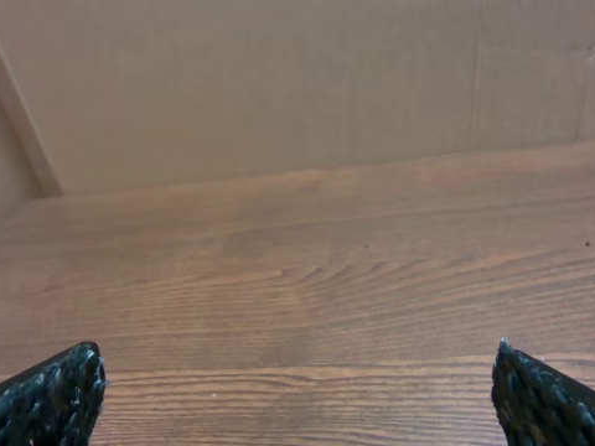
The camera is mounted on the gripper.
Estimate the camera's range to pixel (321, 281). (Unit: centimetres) ~38.2 cm.
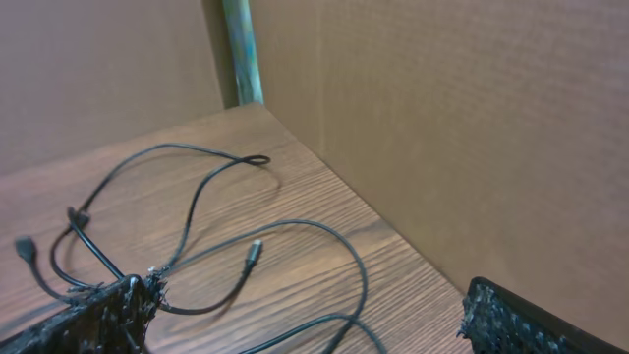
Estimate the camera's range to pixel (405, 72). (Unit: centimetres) ~27.6 cm.
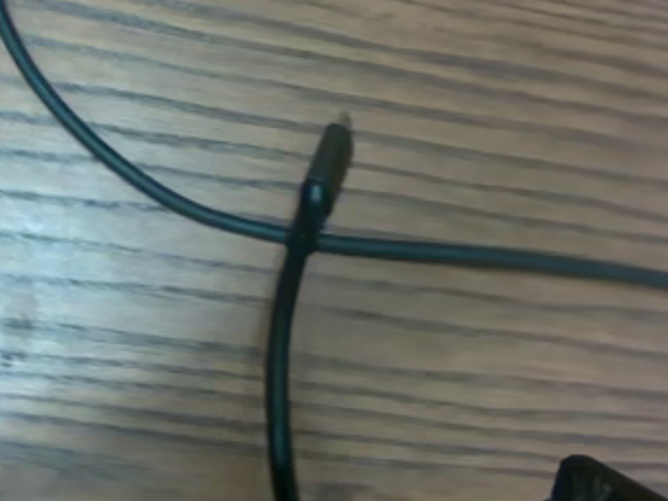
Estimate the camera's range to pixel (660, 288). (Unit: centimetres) ~20.7 cm.
